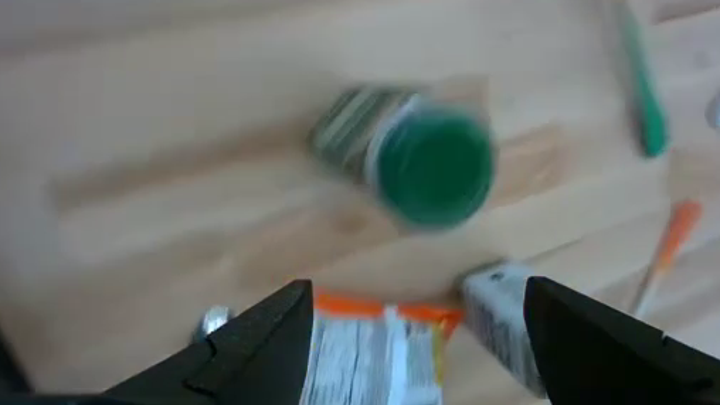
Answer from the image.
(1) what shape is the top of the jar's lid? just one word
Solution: round
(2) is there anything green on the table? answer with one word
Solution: yes
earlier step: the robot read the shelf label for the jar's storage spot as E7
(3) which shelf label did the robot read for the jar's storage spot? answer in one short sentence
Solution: the shelf label was E7.
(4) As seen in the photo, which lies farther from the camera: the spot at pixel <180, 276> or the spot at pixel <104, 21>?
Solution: the spot at pixel <180, 276>
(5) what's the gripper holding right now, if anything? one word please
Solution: nothing
